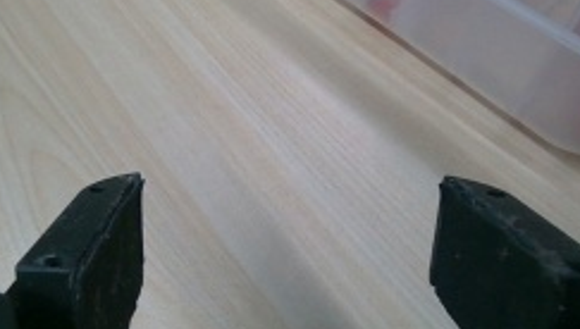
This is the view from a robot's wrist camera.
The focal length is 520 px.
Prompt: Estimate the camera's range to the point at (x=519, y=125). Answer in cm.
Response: around 17.9 cm

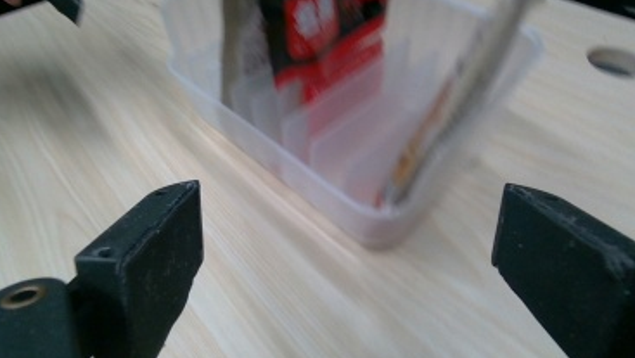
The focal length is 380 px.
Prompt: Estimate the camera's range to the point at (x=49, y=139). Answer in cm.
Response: around 31.0 cm

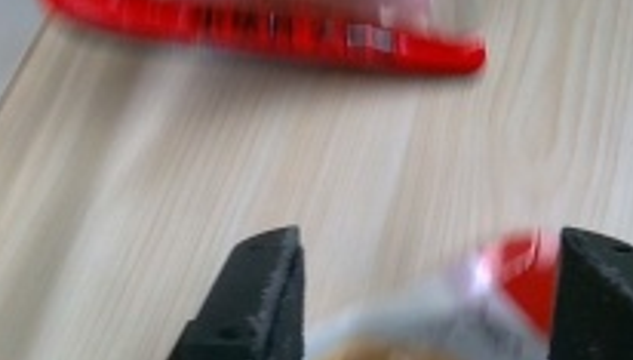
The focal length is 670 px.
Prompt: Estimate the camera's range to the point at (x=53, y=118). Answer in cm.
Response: around 17.1 cm

